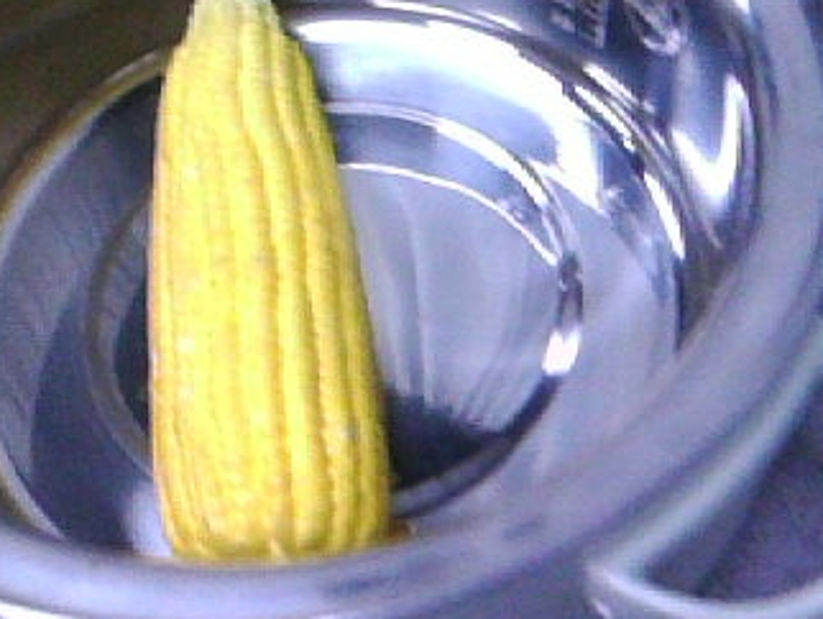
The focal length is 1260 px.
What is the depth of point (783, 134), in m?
0.260
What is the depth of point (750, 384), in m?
0.229
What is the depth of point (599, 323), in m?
0.338
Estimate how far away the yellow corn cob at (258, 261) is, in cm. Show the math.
Real size ≈ 4.8 cm
Edge pixels: (149, 273), (355, 252)
Size in pixels = √((355 − 149)² + (273 − 252)²) = 207 px
Depth = focal length × real size ÷ size in pixels = 1260 × 4.8 ÷ 207 = 29.2 cm
